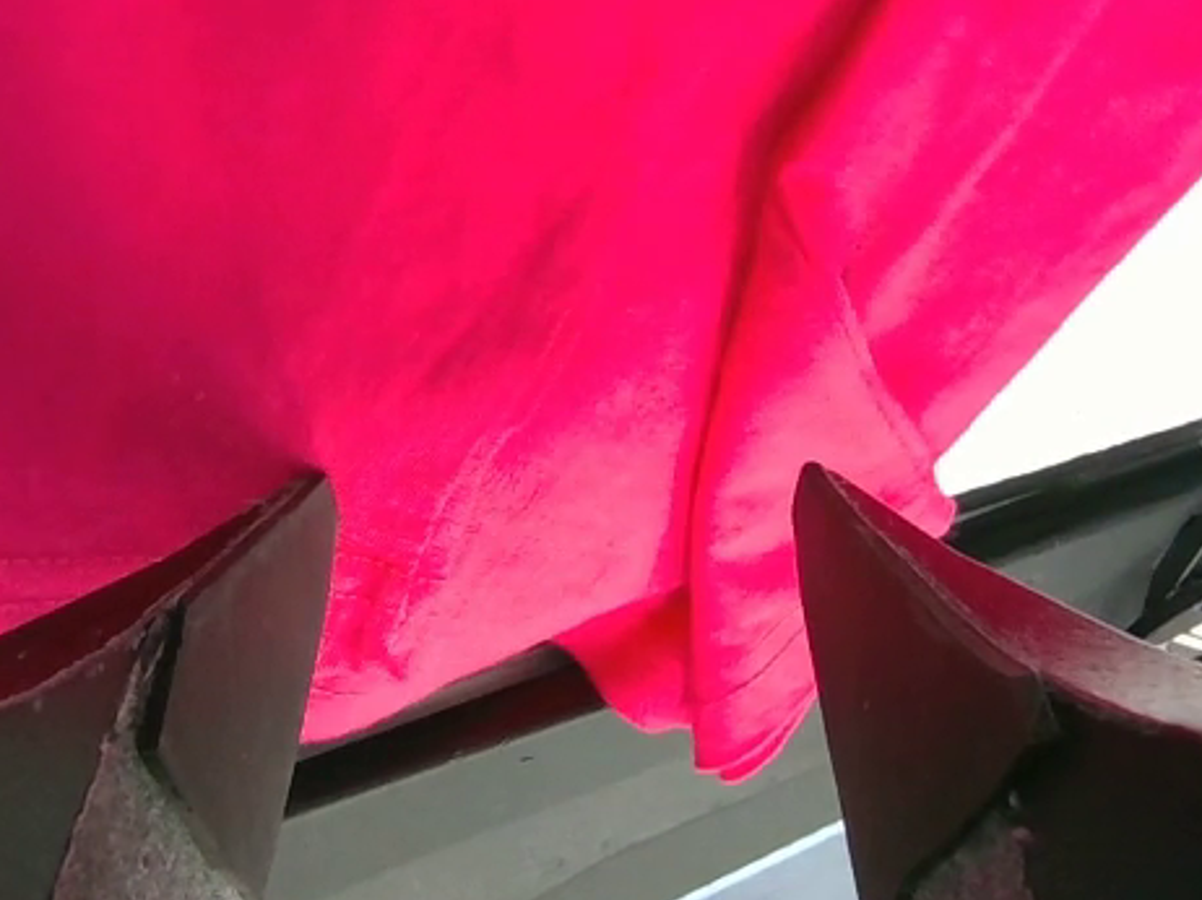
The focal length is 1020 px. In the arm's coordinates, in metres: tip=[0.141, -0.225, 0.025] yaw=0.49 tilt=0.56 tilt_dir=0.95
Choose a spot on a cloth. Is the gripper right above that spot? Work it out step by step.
Cloth: pixel (503, 188)
Going straight down, the gripper lands at: (516, 448)
Error right in the picture ≈ 0.001 m
Error up in the picture ≈ 0.044 m
Picture right, in the arm's axes = (cos(yaw), sin(yaw)) = (cos(0.49), sin(0.49)) = (0.882, 0.471)
Picture up, in the arm's axes = (-sin(yaw), cos(yaw)) = (-0.471, 0.882)
Move = error right × picture right + error up × picture up = 0.001 × (0.882, 0.471) + 0.044 × (-0.471, 0.882) = (-0.020, 0.039) m
Target = tip + move = (0.141, -0.225) + (-0.020, 0.039) = (0.121, -0.186) m
Distance to move = √((-0.020)² + 0.039²) = 0.044 m
Lined up (within 0.02 m)? 0.044 ≥ 0.02, so no
